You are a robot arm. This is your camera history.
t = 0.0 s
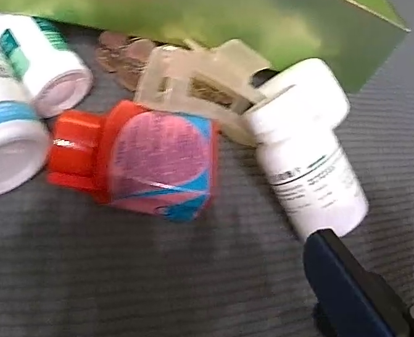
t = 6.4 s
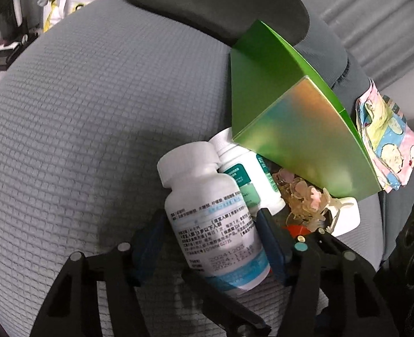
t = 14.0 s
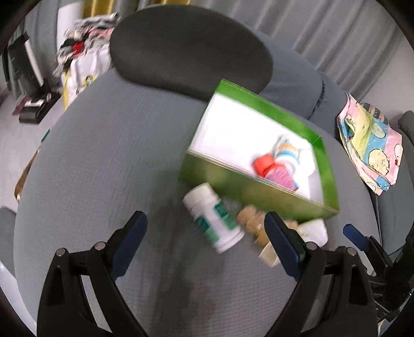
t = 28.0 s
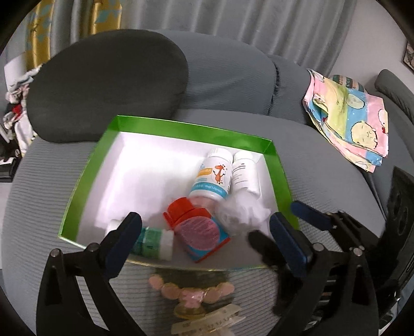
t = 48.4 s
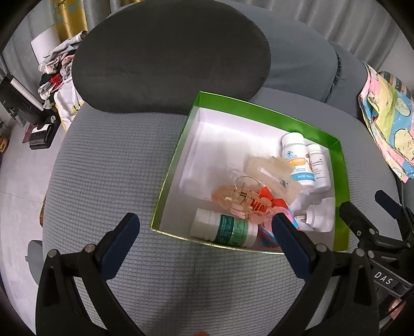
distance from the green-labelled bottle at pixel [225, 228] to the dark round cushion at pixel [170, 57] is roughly 0.277 metres
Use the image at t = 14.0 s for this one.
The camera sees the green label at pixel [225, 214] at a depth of 0.180 metres.
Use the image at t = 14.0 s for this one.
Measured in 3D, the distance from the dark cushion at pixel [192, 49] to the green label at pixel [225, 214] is 0.328 metres.
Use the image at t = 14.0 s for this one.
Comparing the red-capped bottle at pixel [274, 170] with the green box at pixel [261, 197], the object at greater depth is the red-capped bottle.
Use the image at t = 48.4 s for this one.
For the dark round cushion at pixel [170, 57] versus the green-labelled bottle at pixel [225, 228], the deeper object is the dark round cushion.
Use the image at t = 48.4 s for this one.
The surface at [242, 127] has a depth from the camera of 0.270 metres.
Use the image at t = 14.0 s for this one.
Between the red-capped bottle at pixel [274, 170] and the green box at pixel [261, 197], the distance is 0.063 metres.
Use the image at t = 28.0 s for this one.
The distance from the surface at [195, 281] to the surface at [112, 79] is 0.357 metres.
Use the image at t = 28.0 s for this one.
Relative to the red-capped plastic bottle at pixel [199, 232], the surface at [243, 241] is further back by 0.034 metres.
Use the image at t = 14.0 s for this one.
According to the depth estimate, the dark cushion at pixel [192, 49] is 0.271 metres from the camera.
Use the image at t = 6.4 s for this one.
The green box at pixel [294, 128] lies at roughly 0.119 metres from the camera.
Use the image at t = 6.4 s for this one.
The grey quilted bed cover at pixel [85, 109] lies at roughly 0.123 metres from the camera.
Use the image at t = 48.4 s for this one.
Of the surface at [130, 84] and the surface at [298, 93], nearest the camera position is the surface at [130, 84].
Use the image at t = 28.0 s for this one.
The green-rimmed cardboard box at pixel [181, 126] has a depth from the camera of 0.242 metres.
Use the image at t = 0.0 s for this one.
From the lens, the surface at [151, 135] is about 0.187 metres away.
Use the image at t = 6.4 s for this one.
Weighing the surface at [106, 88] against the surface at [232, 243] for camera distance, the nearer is the surface at [232, 243].
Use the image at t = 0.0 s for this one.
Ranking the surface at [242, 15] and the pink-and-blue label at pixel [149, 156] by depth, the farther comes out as the surface at [242, 15].
